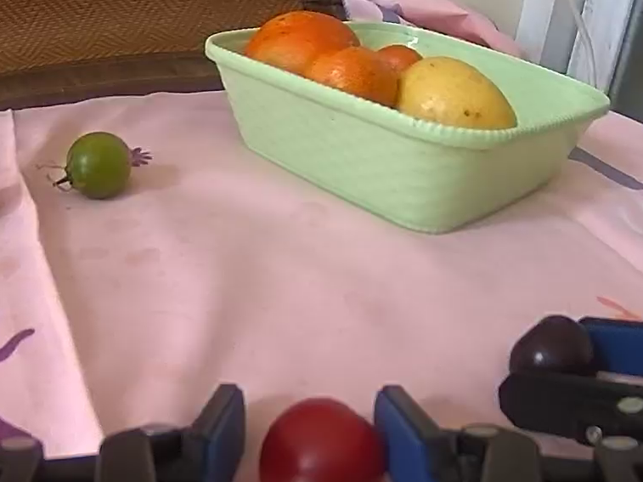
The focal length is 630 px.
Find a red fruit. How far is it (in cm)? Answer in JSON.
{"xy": [320, 460], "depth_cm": 12.8}
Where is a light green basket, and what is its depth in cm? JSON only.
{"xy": [414, 155], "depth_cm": 23.8}
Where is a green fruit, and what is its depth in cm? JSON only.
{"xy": [98, 165], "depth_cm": 25.1}
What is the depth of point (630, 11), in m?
0.54
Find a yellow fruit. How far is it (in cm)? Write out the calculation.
Pixel: (454, 91)
Endpoints: (400, 81), (510, 105)
Size in pixels = sqrt((510 - 400)**2 + (105 - 81)**2) = 113 px
Real size ~ 4.9 cm
Depth = focal length * real size / size in pixels = 630 * 4.9 / 113 = 27.3 cm
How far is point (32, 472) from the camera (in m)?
0.08
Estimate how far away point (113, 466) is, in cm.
8.6
